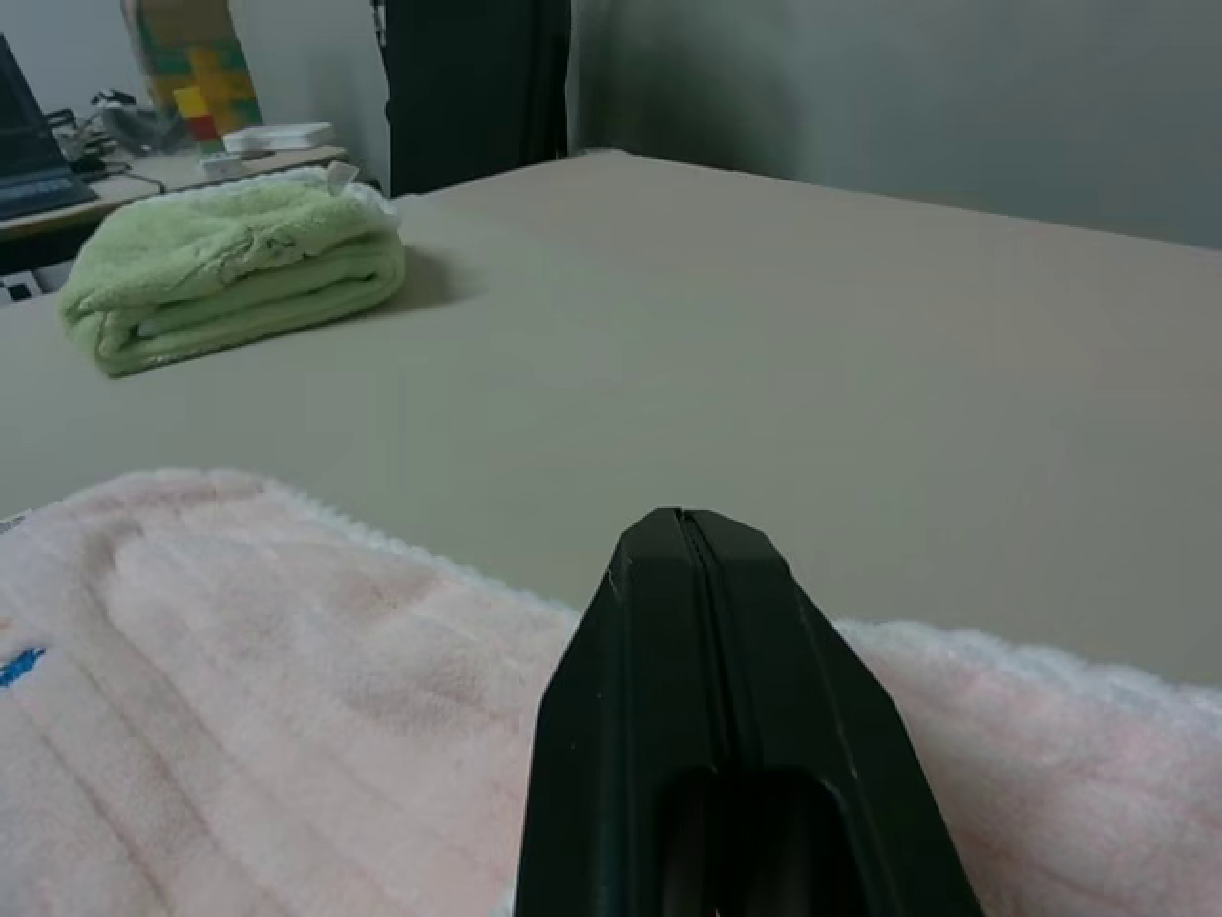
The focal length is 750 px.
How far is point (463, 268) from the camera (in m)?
0.479
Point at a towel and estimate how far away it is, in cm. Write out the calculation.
Location: (184, 276)
Edge pixels: (60, 306), (396, 218)
Span in pixels = sqrt((396 - 60)^2 + (306 - 218)^2) = 347 px
Physical span ≈ 18.1 cm
Depth = focal length * physical span / span in pixels = 750 * 18.1 / 347 = 39.1 cm
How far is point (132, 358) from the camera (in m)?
0.394
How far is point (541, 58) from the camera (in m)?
0.803
